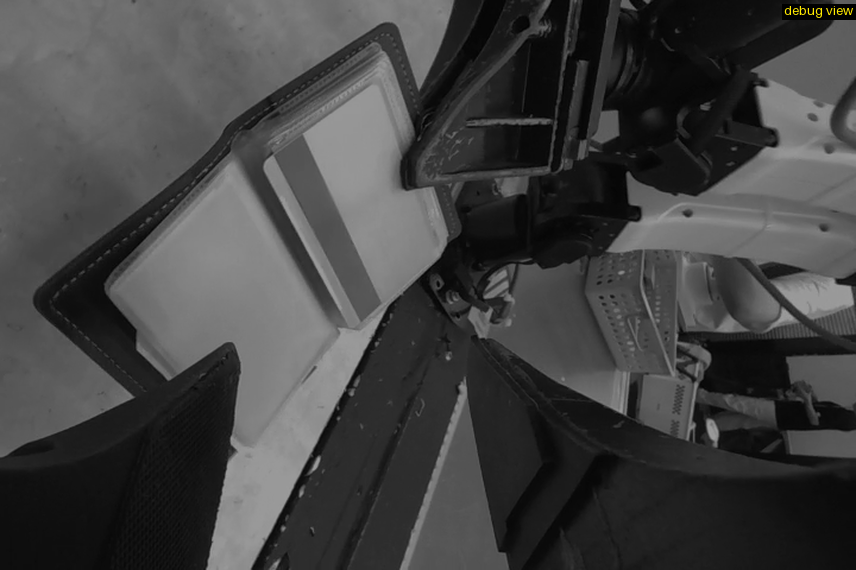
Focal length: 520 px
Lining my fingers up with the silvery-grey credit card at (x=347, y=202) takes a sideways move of 0.5 centimeters to the left.
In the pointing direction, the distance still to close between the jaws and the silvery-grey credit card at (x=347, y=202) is 6.9 centimeters.
